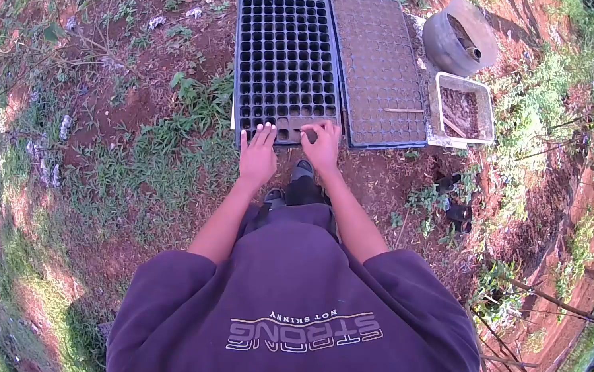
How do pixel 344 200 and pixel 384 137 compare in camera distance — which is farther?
pixel 384 137

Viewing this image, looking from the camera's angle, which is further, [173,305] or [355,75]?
[355,75]

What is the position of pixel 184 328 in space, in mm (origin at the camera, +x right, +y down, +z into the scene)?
(-109, 145, 195)

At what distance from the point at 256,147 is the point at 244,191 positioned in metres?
0.118

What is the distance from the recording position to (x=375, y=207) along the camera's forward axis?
144.2cm

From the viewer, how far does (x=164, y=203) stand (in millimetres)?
1335

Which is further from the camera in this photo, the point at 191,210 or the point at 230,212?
the point at 191,210

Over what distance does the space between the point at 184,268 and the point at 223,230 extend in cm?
11.4

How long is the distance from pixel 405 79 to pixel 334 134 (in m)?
0.335

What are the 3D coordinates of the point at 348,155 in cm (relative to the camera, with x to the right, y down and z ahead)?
(30.9, -18.0, 143.8)

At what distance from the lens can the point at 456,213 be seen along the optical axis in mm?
1339

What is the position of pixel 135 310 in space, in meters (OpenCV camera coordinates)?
(-0.174, 0.142, 0.200)

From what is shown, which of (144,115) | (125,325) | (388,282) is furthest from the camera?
(144,115)

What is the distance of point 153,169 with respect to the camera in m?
1.295

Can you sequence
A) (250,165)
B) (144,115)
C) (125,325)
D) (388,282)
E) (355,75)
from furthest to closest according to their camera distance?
(144,115) → (355,75) → (250,165) → (388,282) → (125,325)

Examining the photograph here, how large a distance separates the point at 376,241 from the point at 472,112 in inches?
28.37

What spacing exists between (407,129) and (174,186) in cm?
127.2

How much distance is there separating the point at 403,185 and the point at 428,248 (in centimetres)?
49.4

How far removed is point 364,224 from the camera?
1.430 ft

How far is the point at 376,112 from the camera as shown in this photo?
63.9cm

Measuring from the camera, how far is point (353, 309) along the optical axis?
237 millimetres

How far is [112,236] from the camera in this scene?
4.419ft

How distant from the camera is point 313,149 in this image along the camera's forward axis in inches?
21.43
